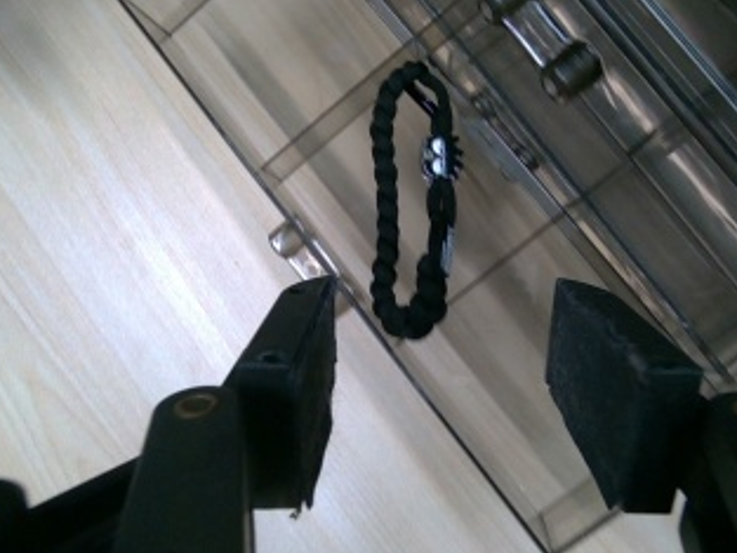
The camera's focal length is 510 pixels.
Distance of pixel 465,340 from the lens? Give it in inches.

7.9 inches

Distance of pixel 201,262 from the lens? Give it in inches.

8.5 inches

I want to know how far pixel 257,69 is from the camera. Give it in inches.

8.6 inches

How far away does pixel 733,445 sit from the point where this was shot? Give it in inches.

2.3 inches

